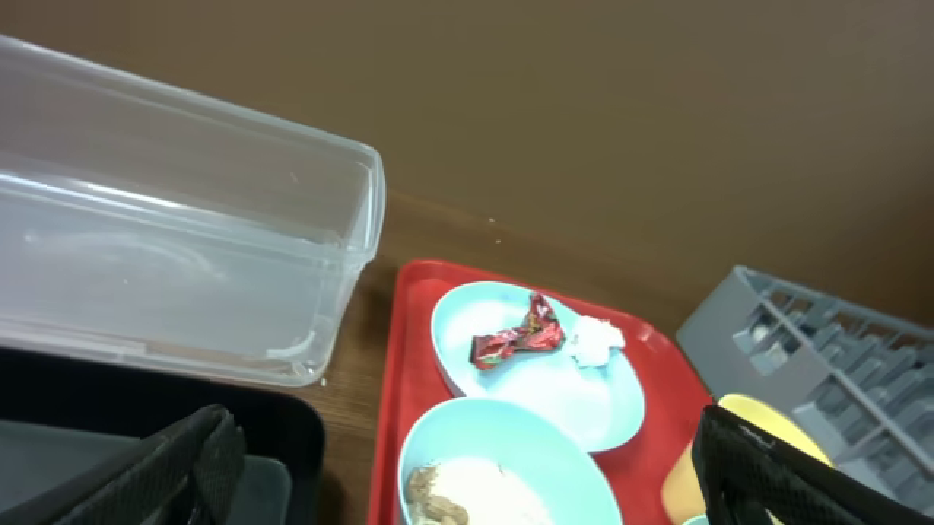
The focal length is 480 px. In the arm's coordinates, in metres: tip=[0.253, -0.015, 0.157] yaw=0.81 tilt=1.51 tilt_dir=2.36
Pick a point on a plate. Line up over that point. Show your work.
Plate: pixel (539, 384)
Where the gripper would land: below the picture
Gap right in the picture ≈ 0.124 m
Gap up in the picture ≈ 0.216 m
Picture right, in the arm's axes = (cos(yaw), sin(yaw)) = (cos(0.81), sin(0.81)) = (0.689, 0.724)
Picture up, in the arm's axes = (-sin(yaw), cos(yaw)) = (-0.724, 0.689)
Move = gap right × picture right + gap up × picture up = 0.124 × (0.689, 0.724) + 0.216 × (-0.724, 0.689) = (-0.071, 0.239) m
New position = tip + move = (0.253, -0.015) + (-0.071, 0.239) = (0.182, 0.224) m
Length of the move = √((-0.071)² + 0.239²) = 0.249 m
Lined up to begin with (within 0.02 m)? 0.249 ≥ 0.02, so no
